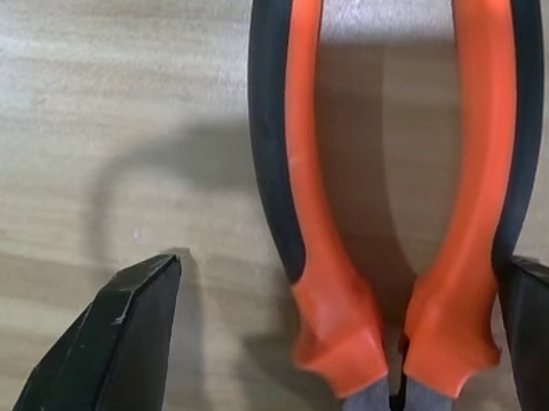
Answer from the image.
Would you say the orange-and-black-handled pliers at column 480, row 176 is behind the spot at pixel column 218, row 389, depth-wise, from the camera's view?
No.

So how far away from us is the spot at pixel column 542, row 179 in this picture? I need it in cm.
~11.1 cm.

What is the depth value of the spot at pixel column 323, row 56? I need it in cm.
~12.0 cm.

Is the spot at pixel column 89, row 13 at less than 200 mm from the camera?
Yes.

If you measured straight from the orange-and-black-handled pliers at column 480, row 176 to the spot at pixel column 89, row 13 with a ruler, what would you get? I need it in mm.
~88 mm.

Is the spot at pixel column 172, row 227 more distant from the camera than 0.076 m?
Yes.

